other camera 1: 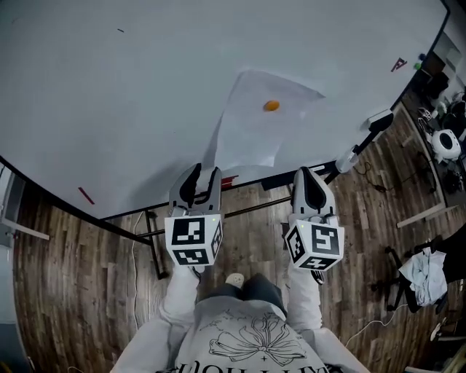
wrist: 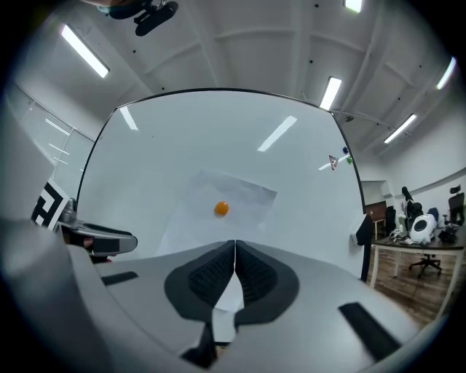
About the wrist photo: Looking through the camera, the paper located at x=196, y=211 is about 9.8 inches away.
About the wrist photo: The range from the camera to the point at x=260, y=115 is 14.0 inches.
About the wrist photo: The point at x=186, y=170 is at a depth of 11.0 inches.
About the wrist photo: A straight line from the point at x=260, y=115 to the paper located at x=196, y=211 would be 15.1 inches long.
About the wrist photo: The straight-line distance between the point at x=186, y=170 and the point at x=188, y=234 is 6.3 inches.
